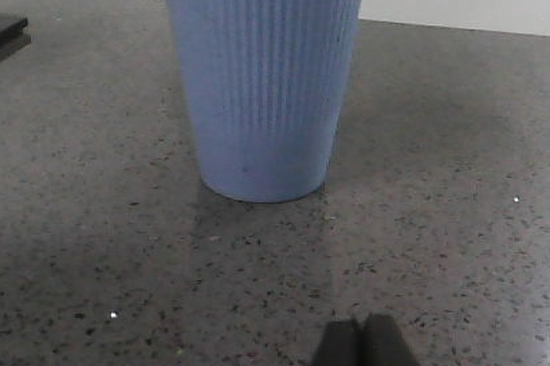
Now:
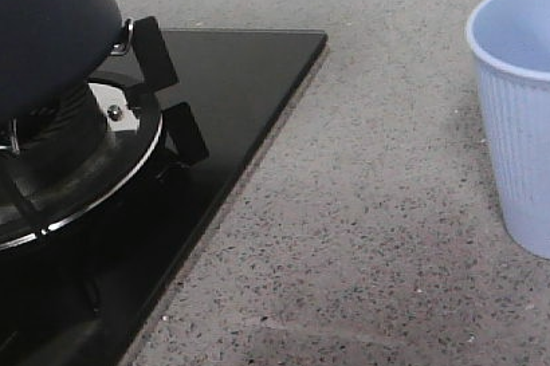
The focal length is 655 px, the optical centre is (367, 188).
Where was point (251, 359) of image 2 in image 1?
out of view
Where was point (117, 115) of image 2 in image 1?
out of view
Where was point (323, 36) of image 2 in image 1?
[22, 20]
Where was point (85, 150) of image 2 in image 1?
out of view
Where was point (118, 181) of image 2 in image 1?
out of view
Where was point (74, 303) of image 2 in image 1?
out of view
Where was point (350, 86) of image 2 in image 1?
[46, 64]
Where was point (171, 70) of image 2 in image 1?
out of view
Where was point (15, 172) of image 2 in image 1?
out of view
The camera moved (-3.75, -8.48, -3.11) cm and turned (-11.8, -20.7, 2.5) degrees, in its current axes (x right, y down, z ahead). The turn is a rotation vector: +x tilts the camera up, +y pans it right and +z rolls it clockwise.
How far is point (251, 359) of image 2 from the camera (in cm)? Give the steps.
Match in image 1: out of view, so can't triangulate
Depth ≈ 28.9 cm
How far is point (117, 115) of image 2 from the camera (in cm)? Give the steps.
Match in image 1: out of view, so can't triangulate
Depth ≈ 43.1 cm
